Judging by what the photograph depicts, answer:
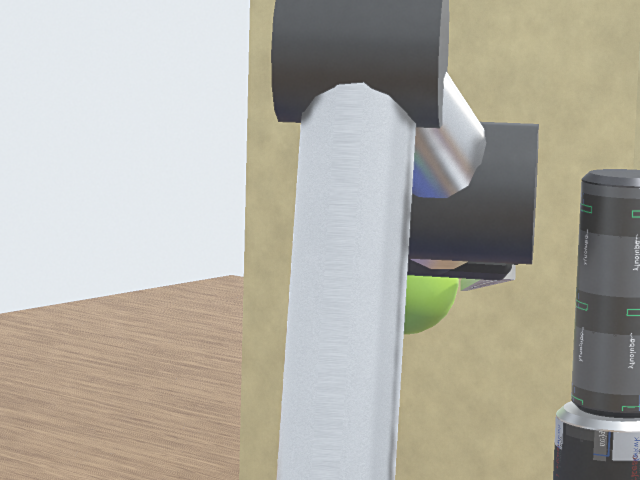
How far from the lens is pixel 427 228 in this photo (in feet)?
3.520

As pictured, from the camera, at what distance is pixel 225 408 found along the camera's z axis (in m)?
5.257

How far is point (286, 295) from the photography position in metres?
3.746

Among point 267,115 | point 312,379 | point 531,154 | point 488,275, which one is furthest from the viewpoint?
point 267,115

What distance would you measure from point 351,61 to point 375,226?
85mm

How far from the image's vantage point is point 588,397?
1089mm

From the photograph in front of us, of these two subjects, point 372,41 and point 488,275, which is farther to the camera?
point 488,275

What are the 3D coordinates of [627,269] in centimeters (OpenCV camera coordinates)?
(16.8, 1.6, 106.9)

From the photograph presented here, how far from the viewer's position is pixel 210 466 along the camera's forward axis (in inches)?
183.58

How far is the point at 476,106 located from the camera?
3.432m

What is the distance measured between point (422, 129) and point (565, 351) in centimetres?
237.4

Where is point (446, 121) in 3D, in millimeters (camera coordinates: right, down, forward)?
(67, -63, 1041)

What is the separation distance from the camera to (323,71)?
39.24 inches

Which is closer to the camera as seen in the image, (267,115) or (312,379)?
(312,379)

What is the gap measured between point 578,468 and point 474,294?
239.0 cm

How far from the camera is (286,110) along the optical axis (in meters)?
1.015

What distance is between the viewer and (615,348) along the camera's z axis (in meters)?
1.077

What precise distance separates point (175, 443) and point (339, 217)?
154.94 inches

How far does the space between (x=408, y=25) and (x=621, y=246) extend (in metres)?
0.182

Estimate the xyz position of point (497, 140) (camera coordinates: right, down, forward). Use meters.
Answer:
(0.097, -0.055, 1.073)

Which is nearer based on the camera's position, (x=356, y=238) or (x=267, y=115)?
(x=356, y=238)

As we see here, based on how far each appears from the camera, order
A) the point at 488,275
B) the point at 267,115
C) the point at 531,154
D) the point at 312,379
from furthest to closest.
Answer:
the point at 267,115 > the point at 488,275 > the point at 531,154 > the point at 312,379

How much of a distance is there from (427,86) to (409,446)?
264.6 centimetres
